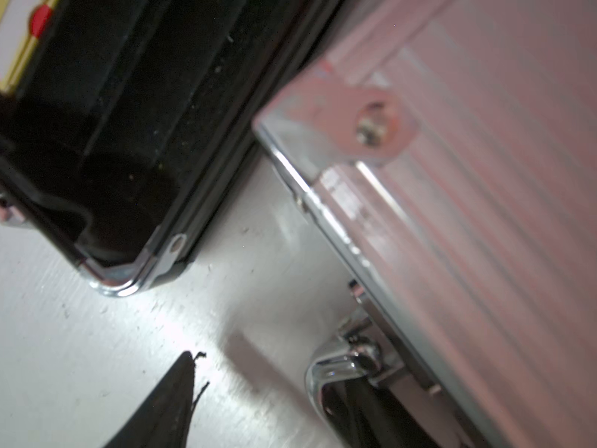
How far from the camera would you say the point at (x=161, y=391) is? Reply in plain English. Somewhere near 6.6 cm.
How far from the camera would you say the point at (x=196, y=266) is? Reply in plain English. Somewhere near 11.1 cm.
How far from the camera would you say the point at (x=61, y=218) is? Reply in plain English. Somewhere near 7.7 cm.
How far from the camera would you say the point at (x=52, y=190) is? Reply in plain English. Somewhere near 7.8 cm.
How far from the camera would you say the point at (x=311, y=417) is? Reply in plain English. Somewhere near 10.5 cm.
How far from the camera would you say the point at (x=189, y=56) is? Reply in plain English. Somewhere near 10.2 cm.
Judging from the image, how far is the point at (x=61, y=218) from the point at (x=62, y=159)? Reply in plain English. I'd say 3.4 cm.
